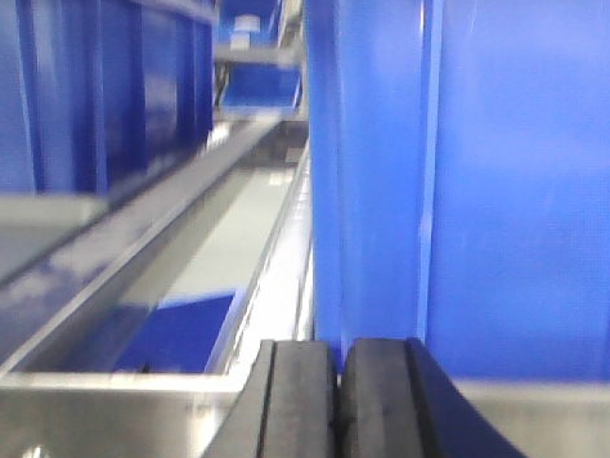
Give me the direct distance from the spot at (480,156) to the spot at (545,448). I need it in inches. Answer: Around 3.8 inches.
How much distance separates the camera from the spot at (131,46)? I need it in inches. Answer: Around 20.7 inches.
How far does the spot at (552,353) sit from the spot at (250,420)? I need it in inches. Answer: Around 6.3 inches.
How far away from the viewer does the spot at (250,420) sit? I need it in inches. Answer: Around 3.5 inches.
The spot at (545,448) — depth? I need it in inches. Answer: Around 8.1 inches.
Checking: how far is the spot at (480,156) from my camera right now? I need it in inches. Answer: Around 7.9 inches.
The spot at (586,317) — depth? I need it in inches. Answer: Around 8.4 inches.
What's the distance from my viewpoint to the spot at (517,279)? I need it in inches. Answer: Around 8.4 inches.
